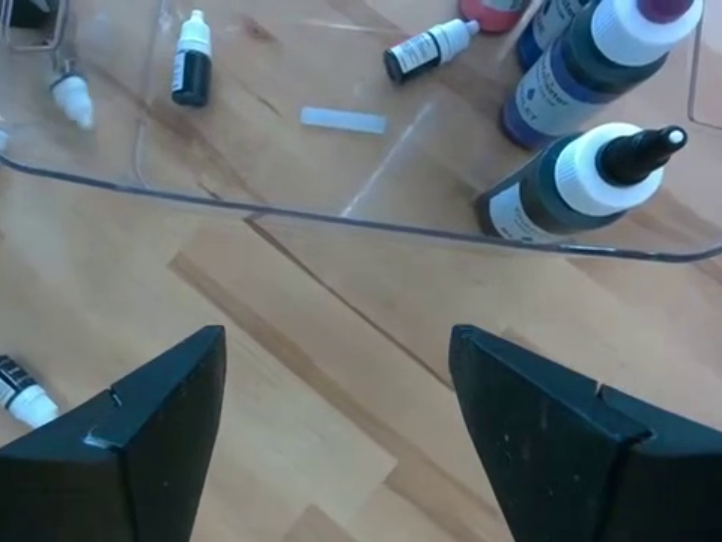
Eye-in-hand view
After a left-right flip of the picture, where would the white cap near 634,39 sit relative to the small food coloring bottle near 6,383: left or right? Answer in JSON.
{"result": "left"}
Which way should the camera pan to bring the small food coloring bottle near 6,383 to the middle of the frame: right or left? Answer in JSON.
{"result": "left"}
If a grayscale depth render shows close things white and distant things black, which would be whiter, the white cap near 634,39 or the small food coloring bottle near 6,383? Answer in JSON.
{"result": "the white cap"}
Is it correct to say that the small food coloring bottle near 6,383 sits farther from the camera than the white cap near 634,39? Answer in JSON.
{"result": "yes"}
